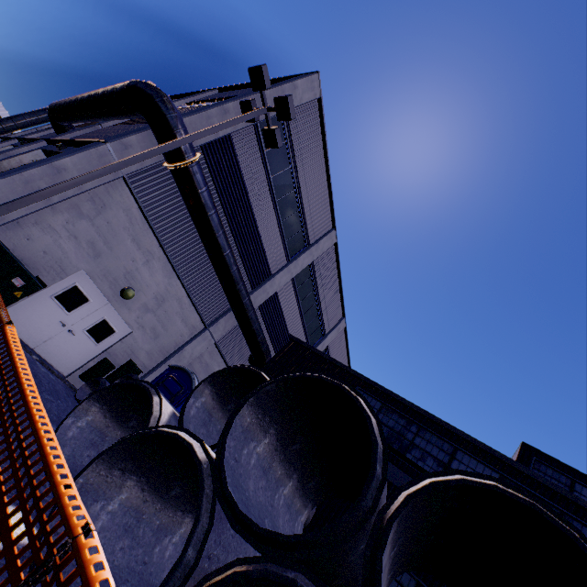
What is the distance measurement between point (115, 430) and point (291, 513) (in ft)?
13.7

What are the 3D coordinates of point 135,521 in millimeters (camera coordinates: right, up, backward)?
(-2419, -3485, -4488)

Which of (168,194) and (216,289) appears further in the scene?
(216,289)

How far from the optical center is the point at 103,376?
10.8 m

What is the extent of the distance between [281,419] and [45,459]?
3.23m

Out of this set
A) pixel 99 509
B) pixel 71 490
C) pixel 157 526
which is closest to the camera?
pixel 71 490

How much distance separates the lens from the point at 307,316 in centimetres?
2012

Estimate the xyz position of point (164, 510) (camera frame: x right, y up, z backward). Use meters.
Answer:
(-2.19, -3.69, -4.99)

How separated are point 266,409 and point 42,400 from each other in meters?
6.24

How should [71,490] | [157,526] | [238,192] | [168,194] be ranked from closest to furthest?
[71,490] < [157,526] < [168,194] < [238,192]

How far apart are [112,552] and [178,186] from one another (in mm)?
9175

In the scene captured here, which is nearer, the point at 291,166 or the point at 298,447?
the point at 298,447

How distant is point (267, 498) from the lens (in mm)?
4910

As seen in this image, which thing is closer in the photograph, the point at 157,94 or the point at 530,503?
the point at 530,503

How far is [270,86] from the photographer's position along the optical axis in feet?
31.2

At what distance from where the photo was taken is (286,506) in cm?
596

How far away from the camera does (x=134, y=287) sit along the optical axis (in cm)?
1073

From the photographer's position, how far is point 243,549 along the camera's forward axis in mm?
3771

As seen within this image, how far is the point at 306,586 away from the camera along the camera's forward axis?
2539mm

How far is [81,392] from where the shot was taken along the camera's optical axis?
9.92 m

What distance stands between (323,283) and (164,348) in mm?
11007

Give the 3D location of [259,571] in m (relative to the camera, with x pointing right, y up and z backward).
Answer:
(-0.31, -2.52, -2.65)

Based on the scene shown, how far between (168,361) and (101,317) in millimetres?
3379
